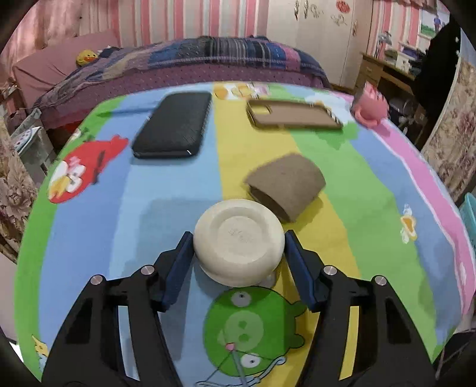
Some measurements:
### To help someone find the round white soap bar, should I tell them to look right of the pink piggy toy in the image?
no

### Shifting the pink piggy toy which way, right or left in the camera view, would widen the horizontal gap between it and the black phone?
right

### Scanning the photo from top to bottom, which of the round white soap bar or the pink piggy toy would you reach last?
the round white soap bar

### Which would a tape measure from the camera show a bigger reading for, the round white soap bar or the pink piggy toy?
the pink piggy toy

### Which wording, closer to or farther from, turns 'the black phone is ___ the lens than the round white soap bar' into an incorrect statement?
closer to

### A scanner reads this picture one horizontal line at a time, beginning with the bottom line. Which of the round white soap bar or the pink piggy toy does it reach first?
the round white soap bar

